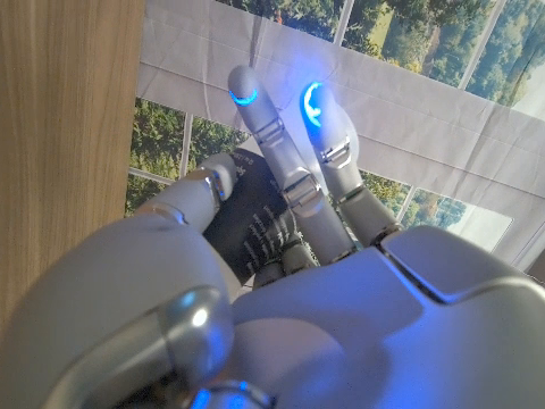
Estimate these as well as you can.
what's the real distance point (35, 226) to point (236, 119)
Answer in a sentence. I'd say 27.5 cm.
From the camera, how far is point (35, 226)? Tell me briefly. 31.1 cm.
Point (236, 119) — depth? Tell me briefly. Close to 41.6 cm.
Checking: how far is point (283, 91) from my camera right now? Answer in a sentence. The depth is 39.3 cm.
depth of point (294, 18)
Answer in a sentence. The camera is 36.3 cm from point (294, 18).
the depth at point (85, 139)? Answer in a sentence. I'd say 34.6 cm.
